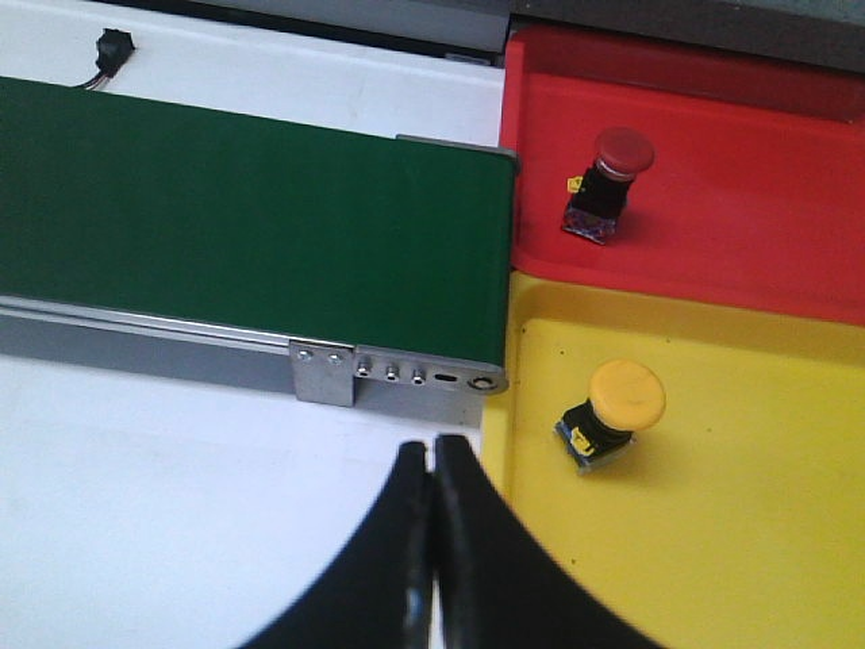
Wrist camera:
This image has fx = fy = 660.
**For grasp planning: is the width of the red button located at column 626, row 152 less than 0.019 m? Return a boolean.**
False

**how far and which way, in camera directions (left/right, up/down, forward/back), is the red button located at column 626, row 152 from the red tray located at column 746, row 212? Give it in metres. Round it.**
left by 0.11, up by 0.03, back by 0.09

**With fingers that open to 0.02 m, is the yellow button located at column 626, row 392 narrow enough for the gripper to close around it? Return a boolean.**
False

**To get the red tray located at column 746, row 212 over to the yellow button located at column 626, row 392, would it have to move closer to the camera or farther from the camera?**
closer

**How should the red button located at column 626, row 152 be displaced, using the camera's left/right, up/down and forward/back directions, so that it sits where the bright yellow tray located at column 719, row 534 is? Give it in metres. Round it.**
right by 0.04, down by 0.22, back by 0.04

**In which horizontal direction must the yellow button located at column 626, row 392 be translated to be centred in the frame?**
left

